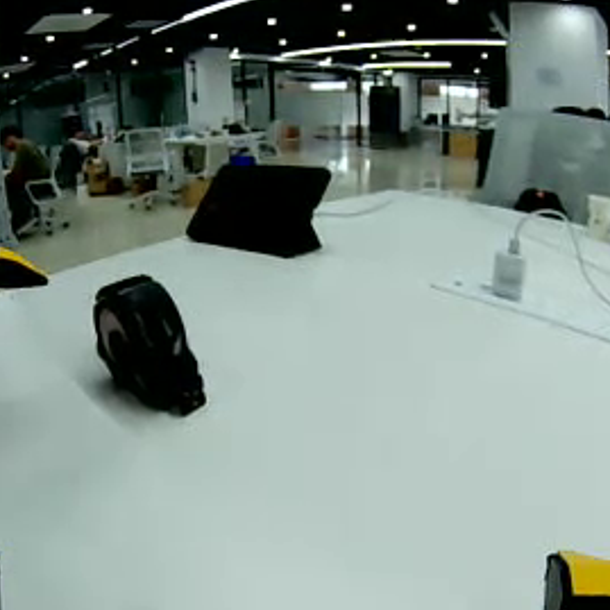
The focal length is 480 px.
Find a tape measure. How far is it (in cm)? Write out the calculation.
Position in the image: (148, 339)
Opposite edges: (120, 280), (165, 408)
Size in the image = √((165 − 120)² + (408 − 280)²) = 136 px
Real size ≈ 10.0 cm
Depth = focal length × real size ÷ size in the image = 480 × 10.0 ÷ 136 = 35.3 cm
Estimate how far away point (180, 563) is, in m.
0.217
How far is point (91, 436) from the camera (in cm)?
31.5
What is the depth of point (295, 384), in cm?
37.0
